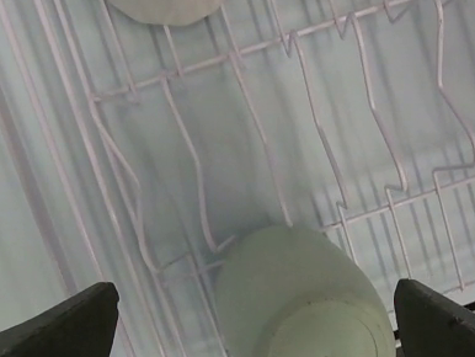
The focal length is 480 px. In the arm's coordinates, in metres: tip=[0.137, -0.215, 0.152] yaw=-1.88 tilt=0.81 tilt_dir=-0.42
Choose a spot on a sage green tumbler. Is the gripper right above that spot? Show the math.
Sage green tumbler: pixel (305, 344)
Going straight down, the gripper lands at: (237, 261)
Gap right in the picture ~ 0.019 m
Gap up in the picture ~ -0.020 m
Picture right, in the arm's axes = (cos(yaw), sin(yaw)) = (cos(-1.88), sin(-1.88)) = (-0.304, -0.953)
Picture up, in the arm's axes = (-sin(yaw), cos(yaw)) = (0.953, -0.304)
Move = gap right * picture right + gap up * picture up = 0.019 * (-0.304, -0.953) + (-0.020) * (0.953, -0.304) = (-0.025, -0.012) m
Goal = tip + move = (0.137, -0.215) + (-0.025, -0.012) = (0.112, -0.227) m
Distance to move = sqrt((-0.025)**2 + (-0.012)**2) = 0.028 m
Lined up (within 0.02 m)? 0.028 >= 0.02, so no
